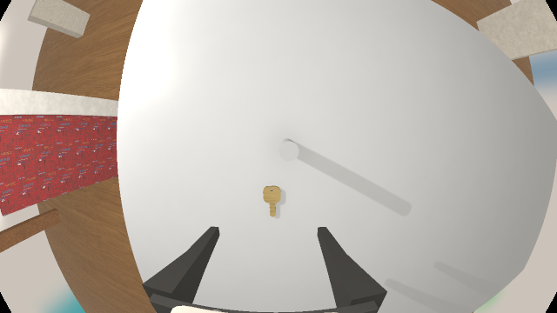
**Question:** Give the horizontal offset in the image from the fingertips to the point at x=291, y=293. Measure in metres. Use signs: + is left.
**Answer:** -0.032

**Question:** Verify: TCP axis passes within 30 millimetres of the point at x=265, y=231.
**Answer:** no

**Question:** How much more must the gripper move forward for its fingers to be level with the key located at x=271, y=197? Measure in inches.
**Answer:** 3.7

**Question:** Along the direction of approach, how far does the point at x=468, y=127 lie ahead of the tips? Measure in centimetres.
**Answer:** 9.6

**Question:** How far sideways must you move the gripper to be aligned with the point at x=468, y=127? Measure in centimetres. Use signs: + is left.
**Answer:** -36.0

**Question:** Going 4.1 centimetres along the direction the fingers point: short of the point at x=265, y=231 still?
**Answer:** yes

